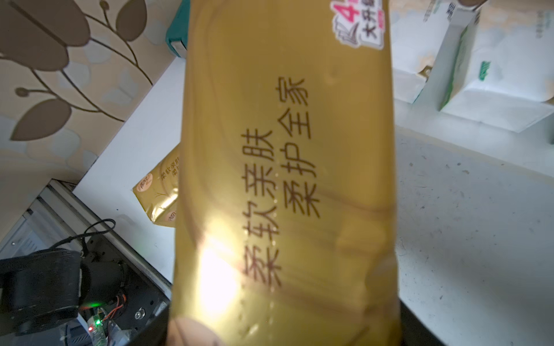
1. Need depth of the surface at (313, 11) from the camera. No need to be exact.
About 0.07m.
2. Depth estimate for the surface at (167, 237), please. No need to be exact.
About 0.36m.
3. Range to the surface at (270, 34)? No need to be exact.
About 0.07m.
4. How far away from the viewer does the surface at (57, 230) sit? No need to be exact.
About 0.40m.
